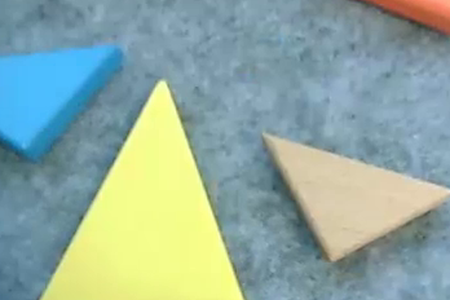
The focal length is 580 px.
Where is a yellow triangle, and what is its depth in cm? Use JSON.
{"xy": [144, 272], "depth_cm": 13.0}
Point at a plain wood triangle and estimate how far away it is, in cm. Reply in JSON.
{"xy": [351, 195], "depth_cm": 13.3}
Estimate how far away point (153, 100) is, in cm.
13.7
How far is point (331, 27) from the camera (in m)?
0.150
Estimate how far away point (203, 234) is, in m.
0.132
